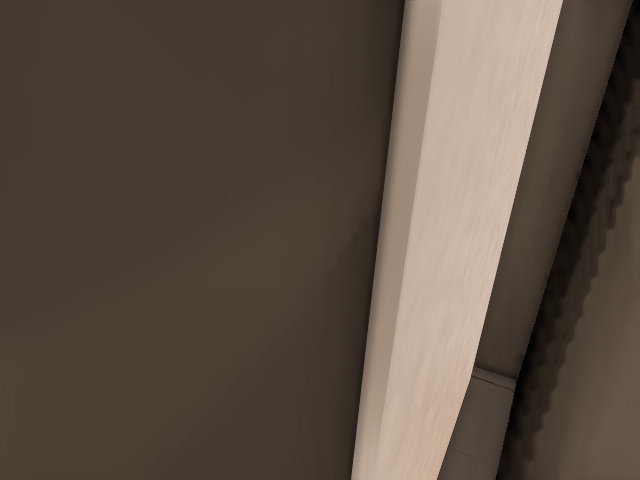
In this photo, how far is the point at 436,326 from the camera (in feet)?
1.669

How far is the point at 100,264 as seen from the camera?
11.3 cm

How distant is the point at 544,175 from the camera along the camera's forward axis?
4.174ft

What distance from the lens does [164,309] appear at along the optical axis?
137 mm

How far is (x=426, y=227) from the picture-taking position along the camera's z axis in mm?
335

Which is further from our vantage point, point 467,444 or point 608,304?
point 467,444

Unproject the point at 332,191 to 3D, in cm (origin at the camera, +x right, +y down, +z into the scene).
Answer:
(0.6, -2.2, 22.5)

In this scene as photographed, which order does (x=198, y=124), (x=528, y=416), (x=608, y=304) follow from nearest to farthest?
(x=198, y=124) < (x=608, y=304) < (x=528, y=416)

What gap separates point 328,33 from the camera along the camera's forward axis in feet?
0.603

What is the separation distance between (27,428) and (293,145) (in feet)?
0.384

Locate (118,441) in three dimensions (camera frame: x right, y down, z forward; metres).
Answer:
(-0.053, 0.053, 0.133)

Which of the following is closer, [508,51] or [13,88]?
[13,88]

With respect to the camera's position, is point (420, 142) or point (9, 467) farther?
point (420, 142)

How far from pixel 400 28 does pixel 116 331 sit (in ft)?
0.665

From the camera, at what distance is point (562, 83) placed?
1173 millimetres

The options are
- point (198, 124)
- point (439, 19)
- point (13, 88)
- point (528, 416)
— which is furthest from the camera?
point (528, 416)

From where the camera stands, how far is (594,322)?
435mm

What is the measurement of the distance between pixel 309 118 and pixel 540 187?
1.241m

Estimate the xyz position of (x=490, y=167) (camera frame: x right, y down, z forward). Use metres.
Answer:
(0.201, -0.085, 0.595)

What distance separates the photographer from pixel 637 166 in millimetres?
434

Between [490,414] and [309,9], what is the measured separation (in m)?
1.461

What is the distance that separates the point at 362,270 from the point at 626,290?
0.618ft

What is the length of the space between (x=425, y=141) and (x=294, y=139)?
4.56 inches
